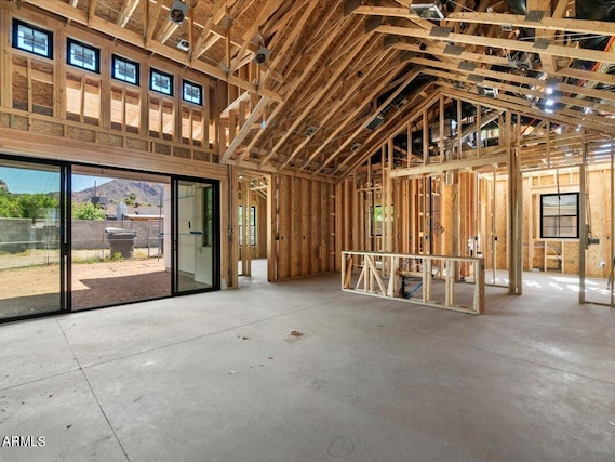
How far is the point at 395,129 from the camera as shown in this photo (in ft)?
26.9

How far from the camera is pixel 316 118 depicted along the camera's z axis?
7.29 m

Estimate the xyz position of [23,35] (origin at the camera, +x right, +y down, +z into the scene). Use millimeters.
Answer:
(-4261, -2937, 4484)

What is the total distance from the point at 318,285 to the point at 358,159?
4.25 m

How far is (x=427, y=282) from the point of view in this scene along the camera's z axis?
542 centimetres

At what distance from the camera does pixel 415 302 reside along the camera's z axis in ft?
18.1

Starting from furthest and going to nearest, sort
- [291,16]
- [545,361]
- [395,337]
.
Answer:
[291,16]
[395,337]
[545,361]

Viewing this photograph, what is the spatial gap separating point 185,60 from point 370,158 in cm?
605

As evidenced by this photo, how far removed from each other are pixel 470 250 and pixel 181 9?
8.39 metres

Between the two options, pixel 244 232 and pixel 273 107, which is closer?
pixel 273 107

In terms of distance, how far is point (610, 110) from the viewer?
419 cm

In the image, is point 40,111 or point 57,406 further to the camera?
point 40,111

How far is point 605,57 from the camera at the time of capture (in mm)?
3055

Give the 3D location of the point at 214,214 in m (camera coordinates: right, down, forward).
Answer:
(-2.18, -0.38, 6.93)

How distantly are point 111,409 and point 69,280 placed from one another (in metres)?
3.70

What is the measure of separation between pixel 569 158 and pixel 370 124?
479cm

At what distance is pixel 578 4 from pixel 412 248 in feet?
21.0

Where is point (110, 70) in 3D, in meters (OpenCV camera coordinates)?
(-3.52, -2.87, 5.32)

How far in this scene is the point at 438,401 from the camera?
2318 mm

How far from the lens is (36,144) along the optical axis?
15.1 feet

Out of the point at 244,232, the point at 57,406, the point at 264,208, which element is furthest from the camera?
the point at 264,208

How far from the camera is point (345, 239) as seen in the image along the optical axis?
9888 millimetres
